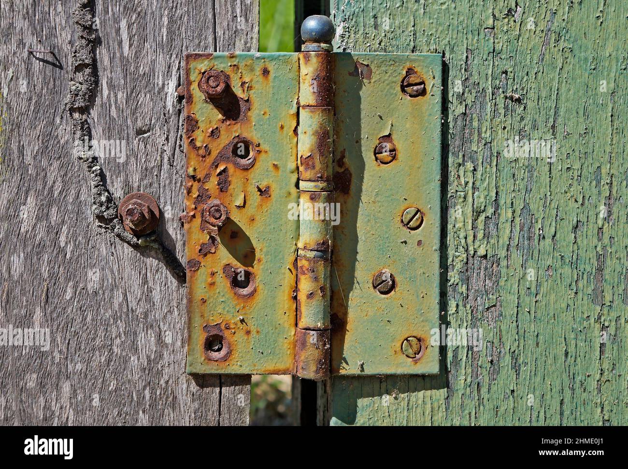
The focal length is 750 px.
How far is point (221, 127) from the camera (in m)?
0.30
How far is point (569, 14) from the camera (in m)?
0.30
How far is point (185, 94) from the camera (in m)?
0.30
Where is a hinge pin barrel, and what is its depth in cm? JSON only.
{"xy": [314, 198], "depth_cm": 29.1}
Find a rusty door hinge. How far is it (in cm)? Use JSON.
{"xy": [312, 209], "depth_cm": 29.1}
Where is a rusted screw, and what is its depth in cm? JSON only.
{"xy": [138, 213], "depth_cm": 30.5}
